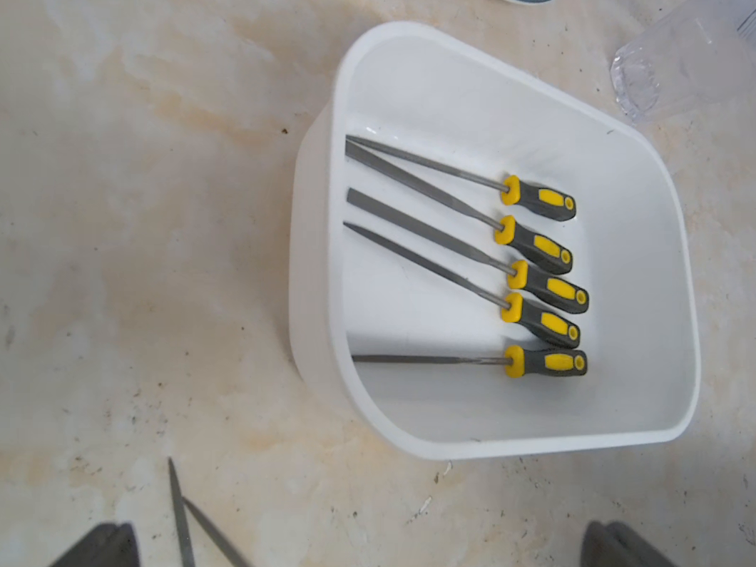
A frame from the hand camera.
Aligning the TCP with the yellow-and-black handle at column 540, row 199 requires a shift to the right.
